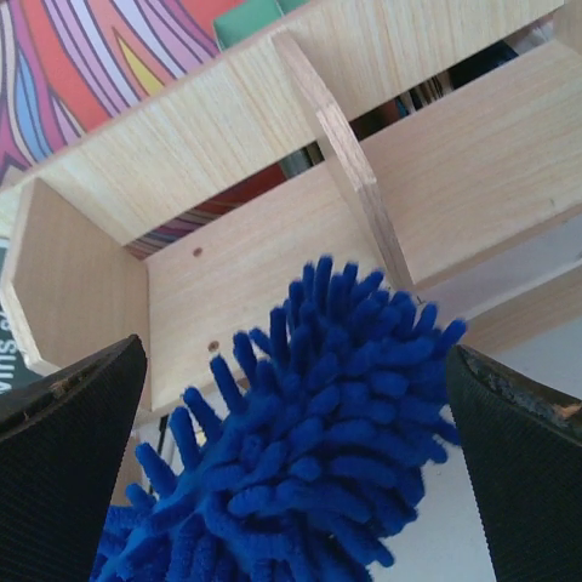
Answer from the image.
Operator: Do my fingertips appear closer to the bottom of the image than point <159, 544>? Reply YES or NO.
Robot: NO
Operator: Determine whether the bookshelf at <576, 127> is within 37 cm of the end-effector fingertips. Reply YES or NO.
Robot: YES
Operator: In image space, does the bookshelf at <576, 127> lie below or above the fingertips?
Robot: above
